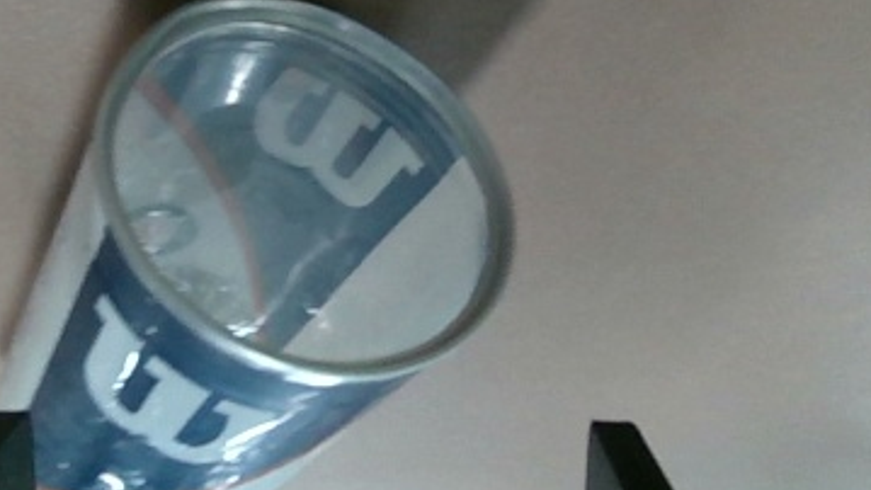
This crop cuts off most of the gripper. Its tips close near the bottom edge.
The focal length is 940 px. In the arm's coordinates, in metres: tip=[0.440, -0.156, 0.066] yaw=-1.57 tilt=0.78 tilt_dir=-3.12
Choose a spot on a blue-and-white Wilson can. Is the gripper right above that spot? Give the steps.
Blue-and-white Wilson can: pixel (282, 236)
Going straight down, the gripper lands at: (310, 332)
Offset right in the image ≈ -0.005 m
Offset up in the image ≈ 0.005 m
Image right, in the arm's axes = (cos(yaw), sin(yaw)) = (cos(-1.57), sin(-1.57)) = (0.001, -1.000)
Image up, in the arm's axes = (-sin(yaw), cos(yaw)) = (1.000, 0.001)
Move = offset right * image right + offset up * image up = -0.005 * (0.001, -1.000) + 0.005 * (1.000, 0.001) = (0.005, 0.005) m
Goal = tip + move = (0.440, -0.156) + (0.005, 0.005) = (0.445, -0.151) m
Length of the move = sqrt(0.005^2 + 0.005^2) = 0.007 m
Lined up (within 0.02 m)? 0.007 < 0.02, so yes
